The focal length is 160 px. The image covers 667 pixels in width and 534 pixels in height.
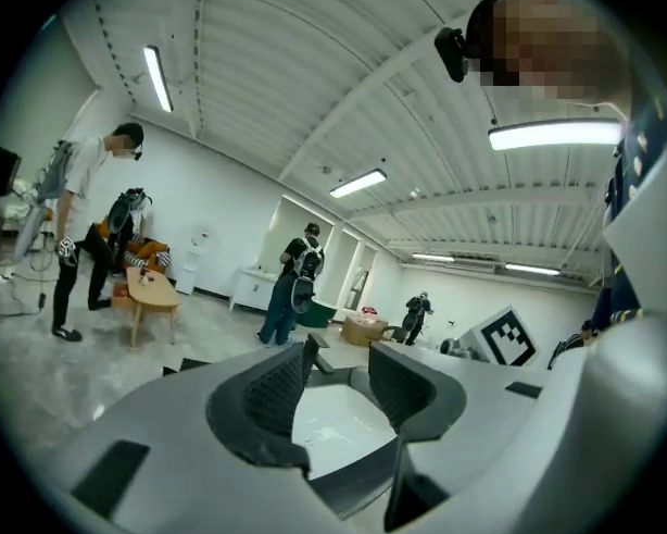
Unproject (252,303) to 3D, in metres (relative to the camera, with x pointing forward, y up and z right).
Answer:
(2.945, -0.715, -1.558)

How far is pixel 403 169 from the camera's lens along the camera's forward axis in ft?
6.640

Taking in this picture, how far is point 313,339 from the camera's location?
1.768 feet

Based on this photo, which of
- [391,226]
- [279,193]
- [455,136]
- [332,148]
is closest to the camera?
[455,136]

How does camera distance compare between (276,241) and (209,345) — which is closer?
(209,345)

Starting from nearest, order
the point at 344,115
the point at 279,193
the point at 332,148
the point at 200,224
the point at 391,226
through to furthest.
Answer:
1. the point at 344,115
2. the point at 332,148
3. the point at 200,224
4. the point at 279,193
5. the point at 391,226

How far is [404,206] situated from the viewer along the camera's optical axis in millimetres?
2777

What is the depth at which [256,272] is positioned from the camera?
290.0 cm

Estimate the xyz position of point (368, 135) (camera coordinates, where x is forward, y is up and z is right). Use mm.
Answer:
(1669, 1624, 431)

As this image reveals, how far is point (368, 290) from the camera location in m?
5.174

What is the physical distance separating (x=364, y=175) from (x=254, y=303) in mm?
2919

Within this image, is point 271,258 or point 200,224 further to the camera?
point 271,258

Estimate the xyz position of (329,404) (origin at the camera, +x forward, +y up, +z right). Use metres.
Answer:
(0.485, -0.487, -0.015)

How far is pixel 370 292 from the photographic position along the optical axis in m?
5.216

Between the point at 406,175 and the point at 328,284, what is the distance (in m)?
3.286

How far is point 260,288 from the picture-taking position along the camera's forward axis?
9.827ft

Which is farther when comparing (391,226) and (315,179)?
(391,226)

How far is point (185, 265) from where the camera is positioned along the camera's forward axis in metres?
2.303

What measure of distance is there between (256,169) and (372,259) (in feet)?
13.728

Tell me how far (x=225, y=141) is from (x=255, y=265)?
8.555 ft

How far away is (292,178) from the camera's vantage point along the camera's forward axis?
3.254 m

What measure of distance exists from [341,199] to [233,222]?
2396mm

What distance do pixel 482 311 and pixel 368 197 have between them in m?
4.239
